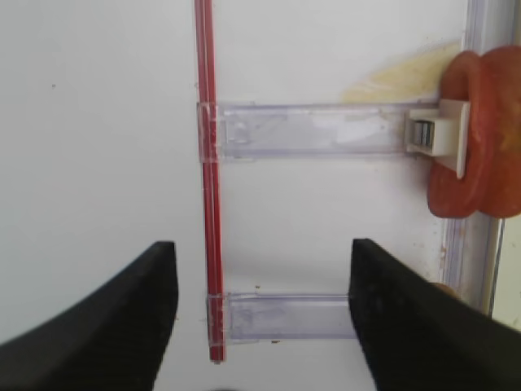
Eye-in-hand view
the tomato slices located at <476, 133> offset left or right:
right 112 mm
